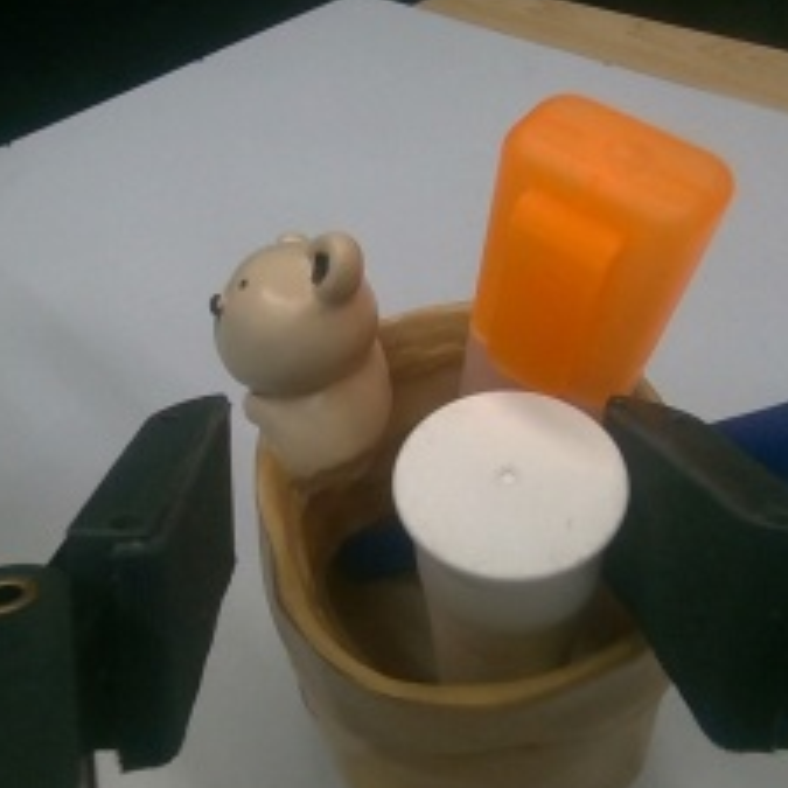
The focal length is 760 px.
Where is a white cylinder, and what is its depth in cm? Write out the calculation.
Pixel: (509, 467)
Edges: (416, 557), (623, 504)
Span in the image = √((623 - 416)² + (557 - 504)²) = 214 px
Actual span ≈ 2.1 cm
Depth = focal length × actual span / span in the image = 760 × 2.1 / 214 = 7.5 cm
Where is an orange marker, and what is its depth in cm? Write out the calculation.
Pixel: (607, 194)
Edges: (489, 230), (674, 304)
Span in the image = √((674 - 489)² + (304 - 230)²) = 199 px
Actual span ≈ 2.2 cm
Depth = focal length × actual span / span in the image = 760 × 2.2 / 199 = 8.4 cm
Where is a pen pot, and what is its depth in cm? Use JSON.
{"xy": [516, 751], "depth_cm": 9.3}
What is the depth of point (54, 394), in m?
0.263
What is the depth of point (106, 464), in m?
0.237
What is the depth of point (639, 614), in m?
0.080
